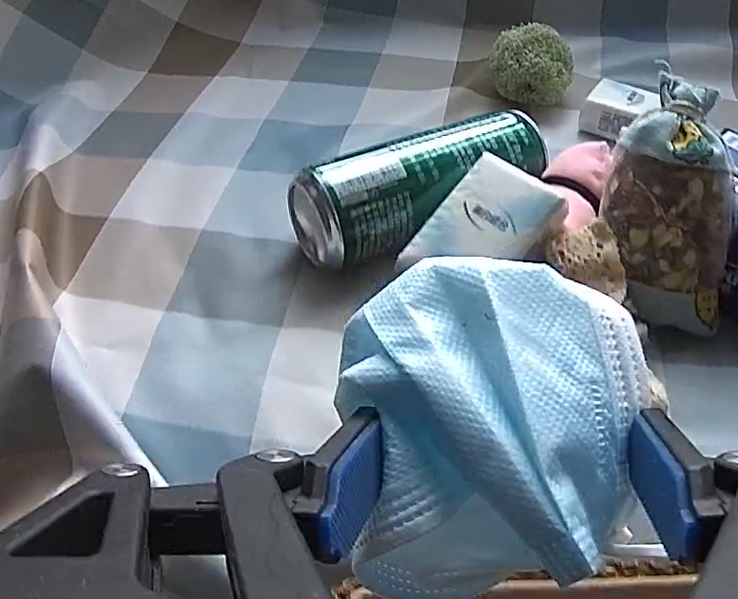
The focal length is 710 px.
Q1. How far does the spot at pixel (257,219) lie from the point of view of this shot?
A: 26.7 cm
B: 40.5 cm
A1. B

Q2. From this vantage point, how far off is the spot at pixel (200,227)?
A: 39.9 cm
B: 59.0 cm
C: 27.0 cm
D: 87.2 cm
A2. A

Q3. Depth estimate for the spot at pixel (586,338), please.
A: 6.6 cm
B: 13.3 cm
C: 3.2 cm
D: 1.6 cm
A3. B

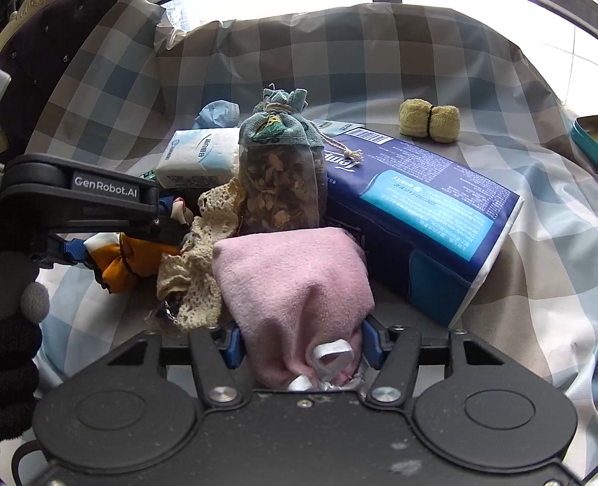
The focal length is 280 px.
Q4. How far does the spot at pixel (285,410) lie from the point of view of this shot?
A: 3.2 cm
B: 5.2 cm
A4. B

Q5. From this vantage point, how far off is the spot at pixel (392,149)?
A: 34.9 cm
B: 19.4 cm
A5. B

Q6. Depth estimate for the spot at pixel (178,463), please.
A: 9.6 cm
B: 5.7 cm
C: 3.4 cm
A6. C

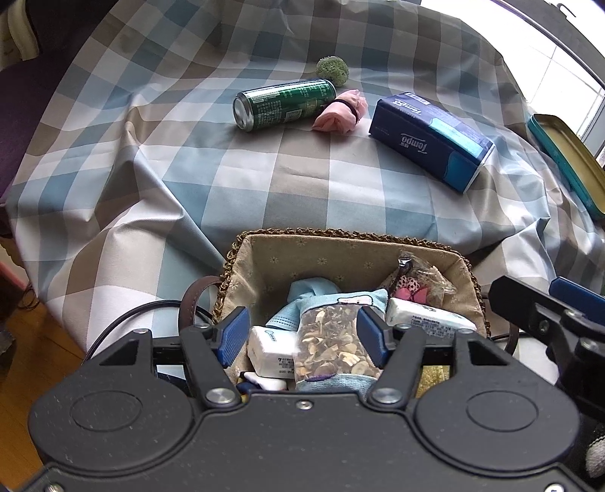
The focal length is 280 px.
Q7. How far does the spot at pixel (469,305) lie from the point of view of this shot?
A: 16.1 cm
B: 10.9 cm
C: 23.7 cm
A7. C

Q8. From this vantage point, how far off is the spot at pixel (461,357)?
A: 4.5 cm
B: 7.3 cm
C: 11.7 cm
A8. B

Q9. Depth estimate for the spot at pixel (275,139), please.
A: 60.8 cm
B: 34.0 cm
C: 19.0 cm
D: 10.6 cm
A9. B

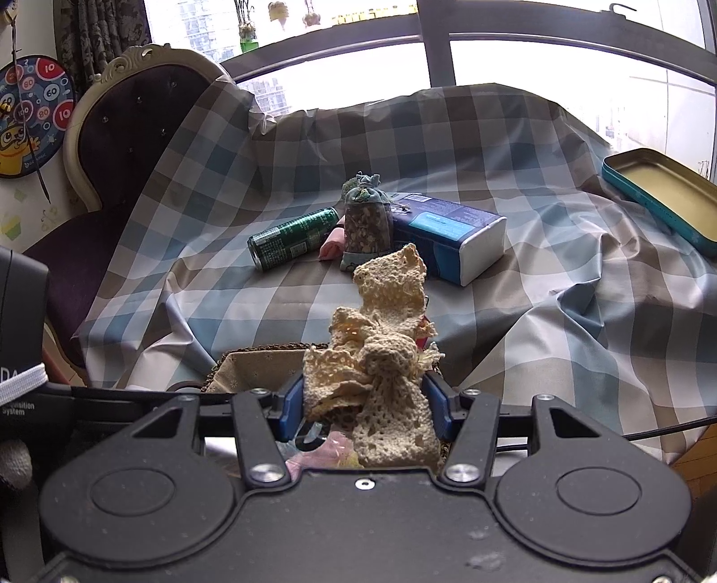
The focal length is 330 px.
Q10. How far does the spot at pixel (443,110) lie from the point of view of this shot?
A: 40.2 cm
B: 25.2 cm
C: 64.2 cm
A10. C

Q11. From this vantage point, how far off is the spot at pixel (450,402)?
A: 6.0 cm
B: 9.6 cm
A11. B

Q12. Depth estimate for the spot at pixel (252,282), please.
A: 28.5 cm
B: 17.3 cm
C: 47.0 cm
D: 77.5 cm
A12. C

